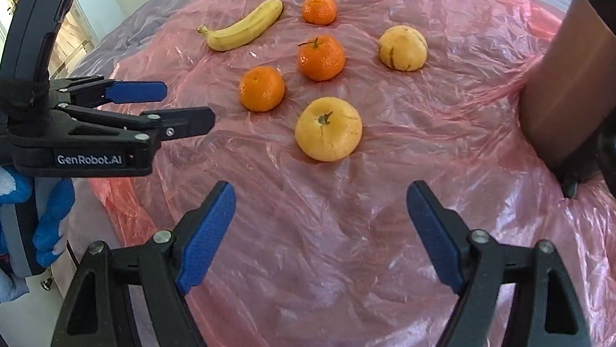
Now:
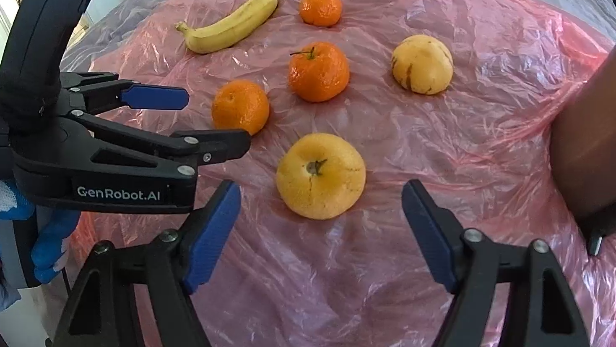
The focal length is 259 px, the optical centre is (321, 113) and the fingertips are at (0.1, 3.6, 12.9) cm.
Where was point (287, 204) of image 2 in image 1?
[304, 150]
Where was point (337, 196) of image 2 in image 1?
[342, 137]
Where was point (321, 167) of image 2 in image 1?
[329, 117]
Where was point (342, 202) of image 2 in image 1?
[346, 143]
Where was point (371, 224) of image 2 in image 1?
[369, 162]
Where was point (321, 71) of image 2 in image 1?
[324, 55]
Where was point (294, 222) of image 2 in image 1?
[310, 164]
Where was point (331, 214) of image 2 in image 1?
[338, 155]
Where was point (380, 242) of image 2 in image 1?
[377, 175]
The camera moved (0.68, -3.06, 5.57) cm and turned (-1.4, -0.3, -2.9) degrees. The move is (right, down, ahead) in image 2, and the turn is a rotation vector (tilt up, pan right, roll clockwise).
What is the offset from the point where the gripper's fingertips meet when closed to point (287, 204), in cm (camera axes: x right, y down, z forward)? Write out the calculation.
In image 1: (304, 150)
Lens distortion: too large to triangulate
Depth ≈ 14.8 cm
Right of the camera ≈ -2.0 cm
Down from the camera ≈ 5.5 cm
From the fingertips = (right, down, depth) - fingertips = (-2.0, 5.5, 14.8) - (0.1, 3.6, 12.9) = (-2.1, 1.9, 1.9) cm
Would the fingertips close on that exact spot? no
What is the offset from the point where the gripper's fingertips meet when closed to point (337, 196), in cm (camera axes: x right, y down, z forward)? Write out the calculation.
In image 1: (342, 137)
Lens distortion: small
With the camera's turn undone = (342, 137) rotated by (1.4, 0.3, 2.9) degrees = (342, 132)
Disparity in y = 132 - 196 = -64 px
Pixels from centre = 132 - 113 = 19 px
Depth = (focal length × move down - pixels from centre × move ahead) / disparity = (259 × (-3.06) - 19 × 5.57) / (-64) = (-792.54 - 105.83) / (-64) = -898.37 / (-64) = 14.0 cm
Right of the camera = (x - centre x) × depth / focal length = (337 - 321) × 14.0 / 259 = 0.9 cm
Down from the camera = (y - centre y) × depth / focal length = (196 - 113) × 14.0 / 259 = 4.5 cm
From the fingertips = (right, down, depth) - fingertips = (0.9, 4.5, 14.0) - (0.1, 3.6, 12.9) = (0.8, 0.9, 1.1) cm
Would the fingertips close on that exact spot? maybe
